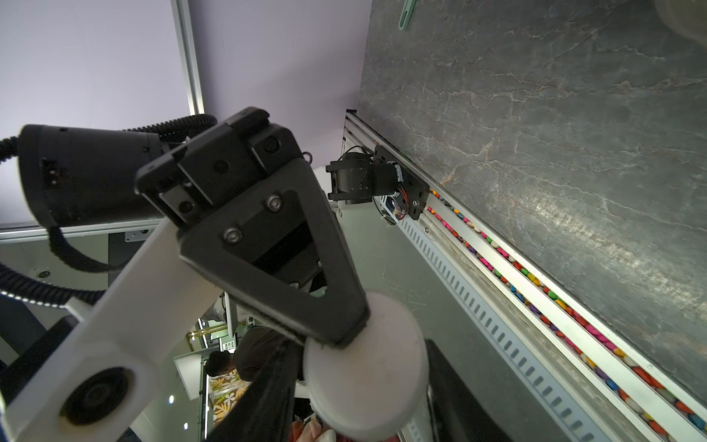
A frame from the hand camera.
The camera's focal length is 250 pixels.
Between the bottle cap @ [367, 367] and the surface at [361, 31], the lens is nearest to the bottle cap @ [367, 367].
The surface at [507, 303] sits 325 mm from the camera.
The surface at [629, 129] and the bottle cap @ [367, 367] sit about 282 mm from each other.
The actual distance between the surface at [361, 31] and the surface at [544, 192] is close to 547 mm.
